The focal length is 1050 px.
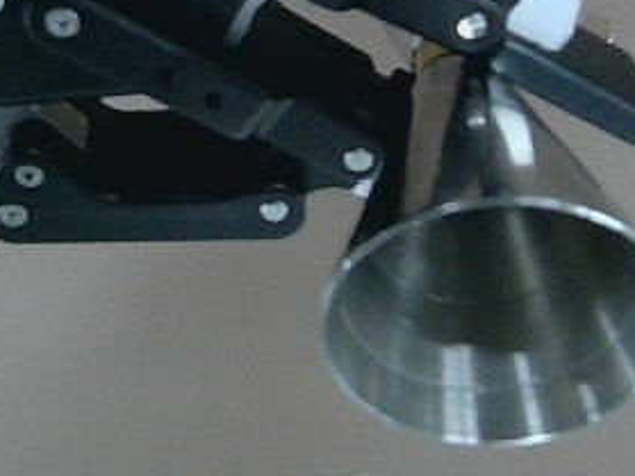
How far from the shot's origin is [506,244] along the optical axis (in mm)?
163

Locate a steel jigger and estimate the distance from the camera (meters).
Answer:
(499, 306), 0.162 meters

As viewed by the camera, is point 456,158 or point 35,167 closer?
point 456,158

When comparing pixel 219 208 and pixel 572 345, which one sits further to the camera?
pixel 219 208

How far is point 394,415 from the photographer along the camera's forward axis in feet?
0.500

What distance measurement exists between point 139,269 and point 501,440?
0.892ft

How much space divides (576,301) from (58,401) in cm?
32.0

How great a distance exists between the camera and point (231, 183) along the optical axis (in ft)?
0.602

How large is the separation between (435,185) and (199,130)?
6.8cm

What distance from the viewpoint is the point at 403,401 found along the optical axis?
0.154 m

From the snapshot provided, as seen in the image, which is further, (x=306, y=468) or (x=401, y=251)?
(x=306, y=468)

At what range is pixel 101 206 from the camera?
0.180 meters

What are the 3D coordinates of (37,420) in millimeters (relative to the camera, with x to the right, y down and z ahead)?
(-116, 75, 440)

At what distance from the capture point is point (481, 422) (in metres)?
0.155

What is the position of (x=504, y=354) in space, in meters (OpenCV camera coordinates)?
(0.027, 0.017, 0.159)

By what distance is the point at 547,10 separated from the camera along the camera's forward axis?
0.537 ft

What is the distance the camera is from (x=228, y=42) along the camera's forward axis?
0.161 meters
